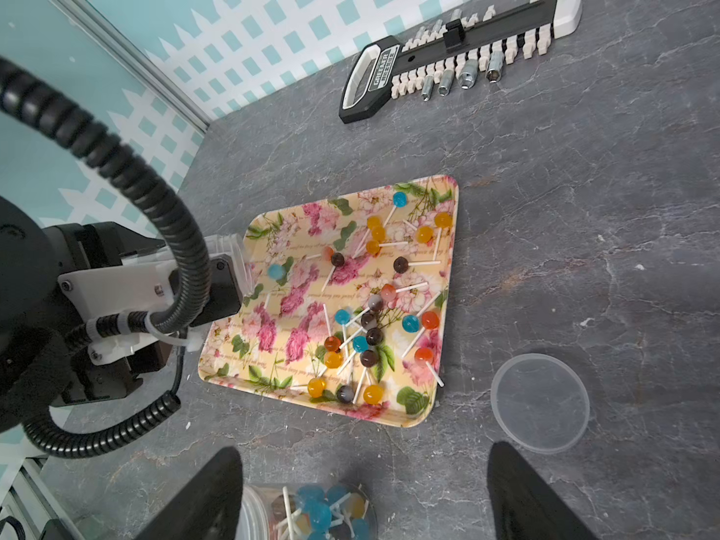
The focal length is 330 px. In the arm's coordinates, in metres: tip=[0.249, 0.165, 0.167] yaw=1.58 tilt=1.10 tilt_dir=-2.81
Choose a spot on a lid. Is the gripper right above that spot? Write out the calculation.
Lid: at (540, 393)
Going straight down, the gripper lands at: (491, 489)
Gap right in the image ~ 0.040 m
Gap up in the image ~ 0.050 m
Image right, in the arm's axes = (cos(yaw), sin(yaw)) = (cos(1.58), sin(1.58)) = (-0.009, 1.000)
Image up, in the arm's axes = (-sin(yaw), cos(yaw)) = (-1.000, -0.009)
Move = gap right * image right + gap up * image up = 0.040 * (-0.009, 1.000) + 0.050 * (-1.000, -0.009) = (-0.050, 0.040) m
Target = tip + move = (0.249, 0.165) + (-0.050, 0.040) = (0.199, 0.205) m
Length of the move = sqrt((-0.050)**2 + 0.040**2) = 0.064 m
Lined up (within 0.02 m)? 0.064 >= 0.02, so no
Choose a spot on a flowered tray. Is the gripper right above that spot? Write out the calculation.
Flowered tray: at (262, 354)
Going straight down, the gripper lands at: (491, 489)
Gap right in the image ~ -0.220 m
Gap up in the image ~ 0.120 m
Image right, in the arm's axes = (cos(yaw), sin(yaw)) = (cos(1.58), sin(1.58)) = (-0.009, 1.000)
Image up, in the arm's axes = (-sin(yaw), cos(yaw)) = (-1.000, -0.009)
Move = gap right * image right + gap up * image up = -0.220 * (-0.009, 1.000) + 0.120 * (-1.000, -0.009) = (-0.118, -0.221) m
Target = tip + move = (0.249, 0.165) + (-0.118, -0.221) = (0.131, -0.056) m
Length of the move = sqrt((-0.118)**2 + (-0.221)**2) = 0.251 m
Lined up (within 0.02 m)? 0.251 >= 0.02, so no
